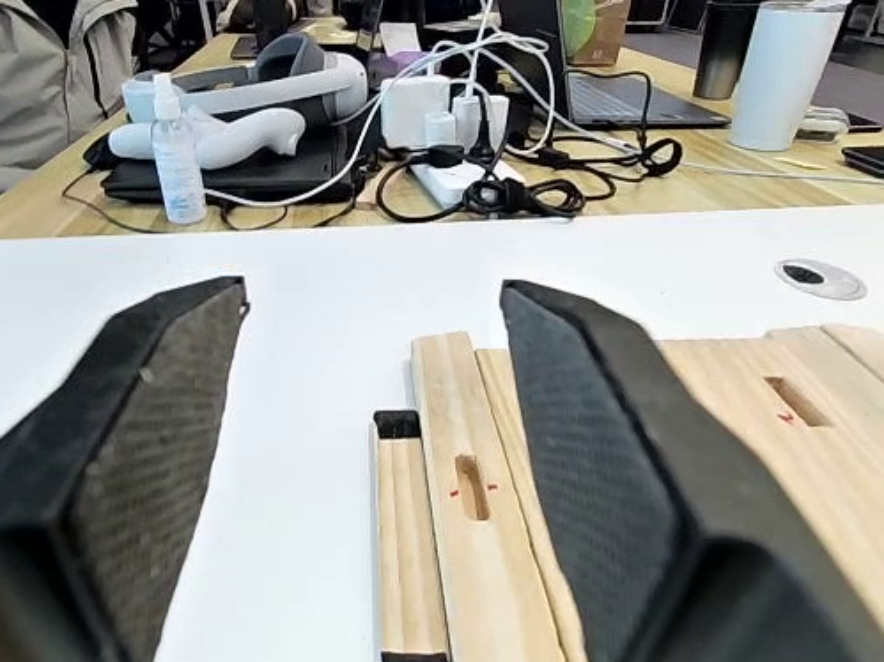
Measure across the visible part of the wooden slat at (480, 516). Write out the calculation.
Actual size ≈ 3.6 cm
Edges: (434, 528), (520, 506)
Size in pixels = √((520 - 434)² + (528 - 506)²) = 89 px
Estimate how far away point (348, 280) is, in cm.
41.4
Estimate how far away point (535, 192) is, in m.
0.524
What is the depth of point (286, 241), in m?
0.471
